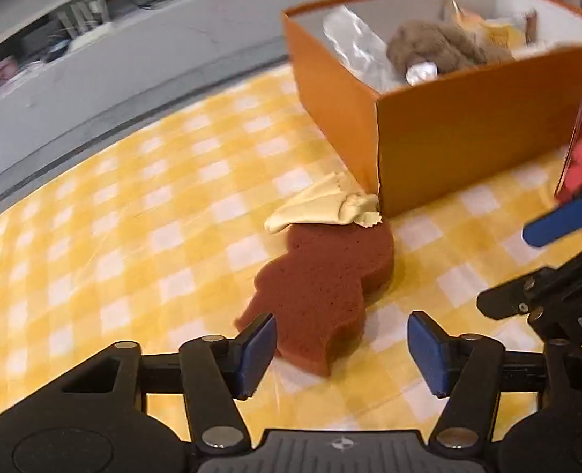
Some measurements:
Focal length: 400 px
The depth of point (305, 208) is 27 centimetres.
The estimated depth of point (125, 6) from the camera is 142 centimetres.
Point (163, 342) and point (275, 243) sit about 11 centimetres from each other.
